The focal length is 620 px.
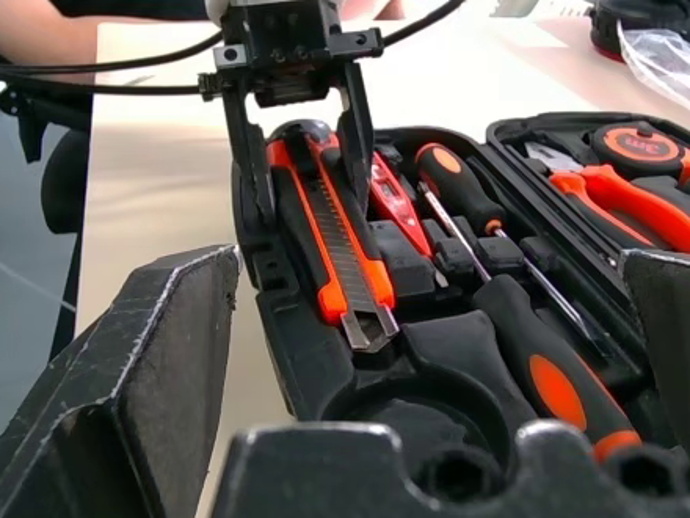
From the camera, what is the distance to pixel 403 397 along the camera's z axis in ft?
0.671

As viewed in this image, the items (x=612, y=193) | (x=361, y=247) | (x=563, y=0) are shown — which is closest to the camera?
(x=361, y=247)

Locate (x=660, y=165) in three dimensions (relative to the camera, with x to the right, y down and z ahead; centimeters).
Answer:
(17.8, -5.3, 33.6)

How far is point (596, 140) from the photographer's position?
14.19 inches

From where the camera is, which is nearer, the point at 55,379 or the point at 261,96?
the point at 55,379

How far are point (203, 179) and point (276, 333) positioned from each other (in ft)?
0.571

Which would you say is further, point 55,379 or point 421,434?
point 421,434

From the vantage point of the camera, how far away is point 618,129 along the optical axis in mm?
373

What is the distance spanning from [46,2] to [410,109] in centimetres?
63.9

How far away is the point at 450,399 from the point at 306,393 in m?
0.047

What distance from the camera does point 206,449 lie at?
8.3cm

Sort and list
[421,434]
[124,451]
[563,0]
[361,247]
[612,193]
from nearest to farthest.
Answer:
1. [124,451]
2. [421,434]
3. [361,247]
4. [612,193]
5. [563,0]

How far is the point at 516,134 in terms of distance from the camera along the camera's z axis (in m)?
0.370

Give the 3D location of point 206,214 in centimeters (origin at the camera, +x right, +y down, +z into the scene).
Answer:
(-7.1, -2.4, 33.2)

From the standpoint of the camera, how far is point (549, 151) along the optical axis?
1.172 ft

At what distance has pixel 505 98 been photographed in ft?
1.636

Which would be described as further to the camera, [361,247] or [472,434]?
[361,247]

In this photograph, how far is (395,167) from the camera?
0.342 meters

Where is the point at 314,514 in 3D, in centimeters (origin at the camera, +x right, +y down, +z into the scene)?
(-0.2, 1.8, 4.5)

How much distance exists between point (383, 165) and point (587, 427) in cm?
17.5

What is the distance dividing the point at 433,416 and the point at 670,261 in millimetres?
123

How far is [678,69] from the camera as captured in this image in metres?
0.496

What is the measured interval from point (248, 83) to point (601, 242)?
167mm
